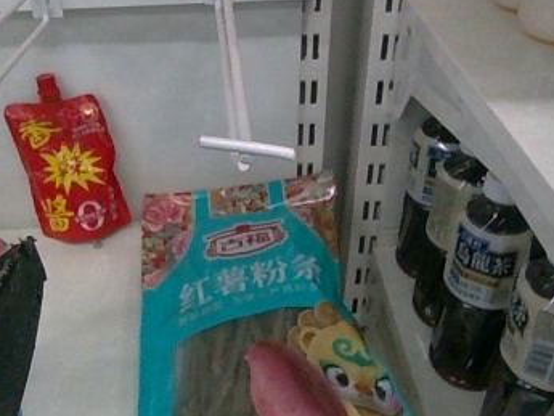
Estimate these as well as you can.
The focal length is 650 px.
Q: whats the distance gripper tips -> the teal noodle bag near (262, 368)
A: Approximately 39.0 centimeters.
